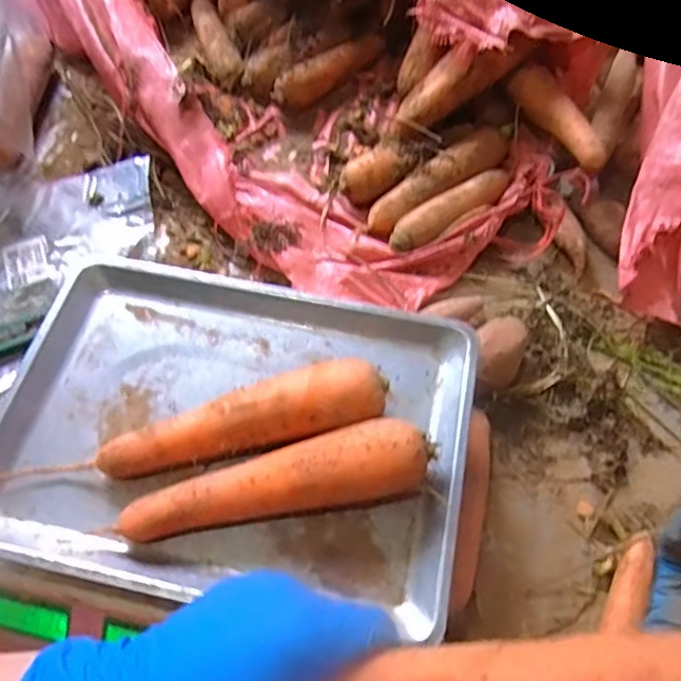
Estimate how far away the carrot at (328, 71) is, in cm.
75.7
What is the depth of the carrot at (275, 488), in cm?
42.2
